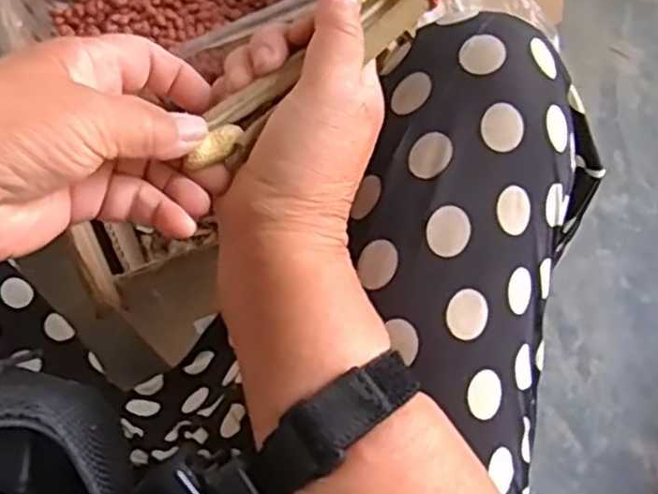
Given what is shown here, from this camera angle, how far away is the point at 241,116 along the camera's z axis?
1.077 feet

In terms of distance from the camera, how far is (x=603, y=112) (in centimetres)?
93.4

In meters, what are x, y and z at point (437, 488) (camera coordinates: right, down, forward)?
(0.040, 0.089, 0.273)

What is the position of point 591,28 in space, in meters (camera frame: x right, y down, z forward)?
(0.363, -0.301, 1.005)

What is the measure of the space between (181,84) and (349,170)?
0.089 metres

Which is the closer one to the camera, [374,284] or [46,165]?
[46,165]

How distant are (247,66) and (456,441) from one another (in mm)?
183

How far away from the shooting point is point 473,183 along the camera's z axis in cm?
35.1

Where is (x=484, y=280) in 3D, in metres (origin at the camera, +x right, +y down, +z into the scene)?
(0.073, 0.016, 0.345)

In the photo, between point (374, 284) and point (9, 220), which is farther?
point (374, 284)

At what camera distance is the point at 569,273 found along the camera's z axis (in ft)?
2.787

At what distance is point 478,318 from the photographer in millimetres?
341

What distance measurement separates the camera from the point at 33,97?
0.252 metres

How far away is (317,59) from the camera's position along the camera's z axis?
1.015 ft

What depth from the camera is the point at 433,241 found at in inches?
13.52

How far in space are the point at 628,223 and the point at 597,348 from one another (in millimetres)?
158

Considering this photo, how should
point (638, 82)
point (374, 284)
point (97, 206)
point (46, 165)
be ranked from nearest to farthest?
1. point (46, 165)
2. point (97, 206)
3. point (374, 284)
4. point (638, 82)

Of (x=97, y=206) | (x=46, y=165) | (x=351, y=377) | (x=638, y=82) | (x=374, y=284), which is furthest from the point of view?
(x=638, y=82)

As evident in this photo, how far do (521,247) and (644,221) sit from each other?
23.30 inches

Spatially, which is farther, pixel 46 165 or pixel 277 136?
pixel 277 136

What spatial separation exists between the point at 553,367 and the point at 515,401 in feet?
1.557

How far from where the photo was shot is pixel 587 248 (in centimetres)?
85.8

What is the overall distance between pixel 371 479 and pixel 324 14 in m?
0.192
